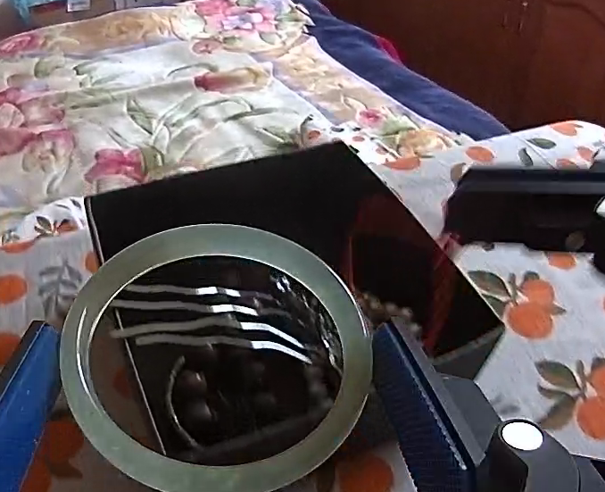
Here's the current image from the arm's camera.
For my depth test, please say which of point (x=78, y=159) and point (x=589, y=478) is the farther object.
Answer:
point (x=78, y=159)
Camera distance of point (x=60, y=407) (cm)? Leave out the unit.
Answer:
21
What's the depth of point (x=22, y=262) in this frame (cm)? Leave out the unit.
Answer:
26
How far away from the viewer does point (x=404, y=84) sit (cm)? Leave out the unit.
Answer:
109
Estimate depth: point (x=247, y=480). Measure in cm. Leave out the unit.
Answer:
11
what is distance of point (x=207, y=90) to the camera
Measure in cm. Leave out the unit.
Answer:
101
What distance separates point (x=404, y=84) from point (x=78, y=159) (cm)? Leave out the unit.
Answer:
66
